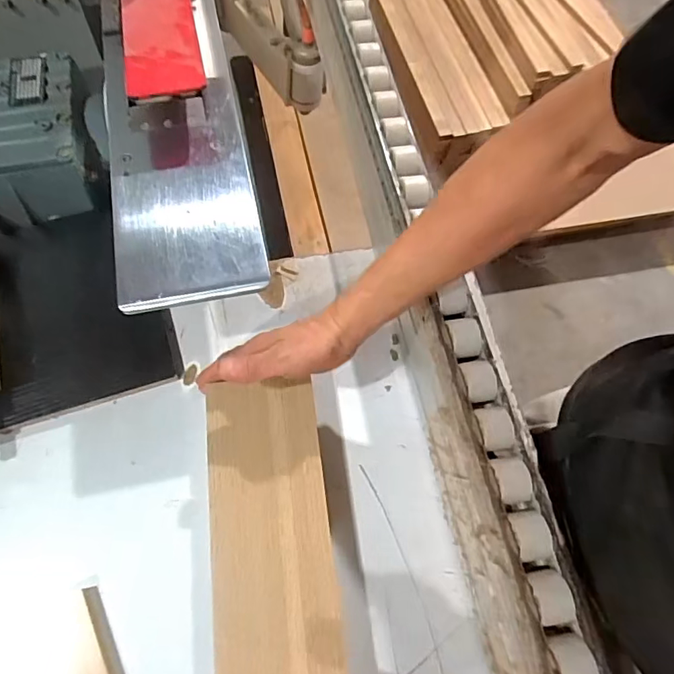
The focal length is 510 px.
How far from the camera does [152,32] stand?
21.11 inches

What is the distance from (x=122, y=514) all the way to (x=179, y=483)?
0.204 ft

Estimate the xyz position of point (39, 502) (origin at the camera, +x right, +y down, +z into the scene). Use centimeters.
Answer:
(-30.1, 16.6, 49.1)

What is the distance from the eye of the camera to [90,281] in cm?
59.7

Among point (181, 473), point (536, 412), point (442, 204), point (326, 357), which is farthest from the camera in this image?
point (536, 412)

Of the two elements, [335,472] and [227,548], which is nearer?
[227,548]

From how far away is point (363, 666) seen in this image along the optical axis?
1.500 feet

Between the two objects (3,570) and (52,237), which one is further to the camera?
(52,237)

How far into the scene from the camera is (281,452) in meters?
0.483

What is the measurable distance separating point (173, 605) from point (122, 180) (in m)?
0.423

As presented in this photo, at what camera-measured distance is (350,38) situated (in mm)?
627

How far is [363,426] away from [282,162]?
4.592 feet

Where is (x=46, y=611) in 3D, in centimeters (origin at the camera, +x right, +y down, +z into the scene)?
(-27.2, 25.6, 45.7)

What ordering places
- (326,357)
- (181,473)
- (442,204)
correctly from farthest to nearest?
(181,473)
(326,357)
(442,204)

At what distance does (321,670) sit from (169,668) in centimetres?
15.0

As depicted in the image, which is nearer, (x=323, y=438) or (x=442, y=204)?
(x=442, y=204)

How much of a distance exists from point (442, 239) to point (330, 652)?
1.134ft

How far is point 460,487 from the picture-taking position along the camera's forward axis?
1.534 ft

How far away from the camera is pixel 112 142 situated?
51.4cm

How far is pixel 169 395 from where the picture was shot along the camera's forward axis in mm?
544

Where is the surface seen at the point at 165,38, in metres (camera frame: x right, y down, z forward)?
(-0.188, -0.327, 0.533)

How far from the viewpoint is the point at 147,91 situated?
0.480 metres

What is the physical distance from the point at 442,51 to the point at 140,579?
5.675 feet
